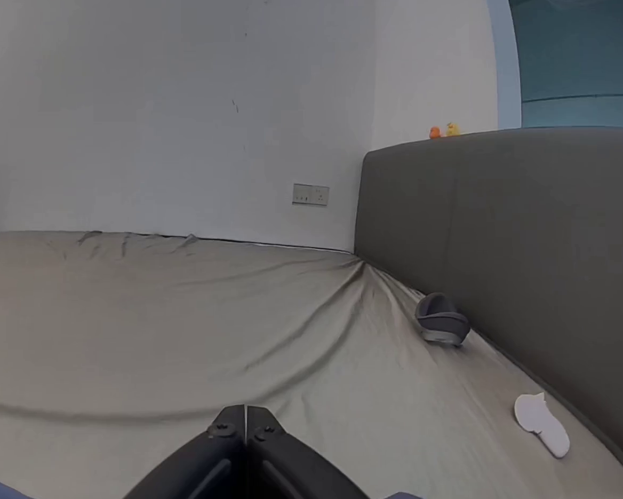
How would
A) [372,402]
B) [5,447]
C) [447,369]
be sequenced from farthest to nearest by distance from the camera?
1. [447,369]
2. [372,402]
3. [5,447]

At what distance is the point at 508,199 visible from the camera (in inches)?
24.23

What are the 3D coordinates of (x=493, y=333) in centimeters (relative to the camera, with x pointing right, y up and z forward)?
(43.8, -18.0, 62.6)

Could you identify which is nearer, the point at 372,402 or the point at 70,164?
the point at 372,402

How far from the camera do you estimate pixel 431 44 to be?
0.960 m

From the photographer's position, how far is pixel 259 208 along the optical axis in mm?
1431

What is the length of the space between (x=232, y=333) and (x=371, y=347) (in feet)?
0.887

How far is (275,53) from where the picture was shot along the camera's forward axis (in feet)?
4.238

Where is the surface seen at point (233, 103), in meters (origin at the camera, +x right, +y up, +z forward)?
(-0.334, 0.698, 1.300)

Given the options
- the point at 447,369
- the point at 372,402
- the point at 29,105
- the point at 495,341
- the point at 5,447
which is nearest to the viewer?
the point at 5,447

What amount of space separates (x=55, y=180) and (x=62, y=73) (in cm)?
58.8

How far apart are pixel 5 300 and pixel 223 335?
0.553 meters

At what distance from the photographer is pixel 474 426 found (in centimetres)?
35.9

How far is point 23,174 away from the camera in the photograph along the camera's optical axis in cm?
105.9

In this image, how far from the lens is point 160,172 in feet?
4.191

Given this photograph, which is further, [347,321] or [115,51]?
[115,51]

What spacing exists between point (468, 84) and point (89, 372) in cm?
118.7

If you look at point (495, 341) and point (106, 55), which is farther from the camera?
point (106, 55)

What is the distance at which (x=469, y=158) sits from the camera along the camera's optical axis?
748 mm

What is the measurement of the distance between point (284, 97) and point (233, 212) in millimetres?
614

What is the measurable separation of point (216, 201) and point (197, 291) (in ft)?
2.471

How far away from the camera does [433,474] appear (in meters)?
0.273

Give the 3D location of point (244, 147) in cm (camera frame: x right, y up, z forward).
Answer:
(-29.7, 48.7, 135.5)
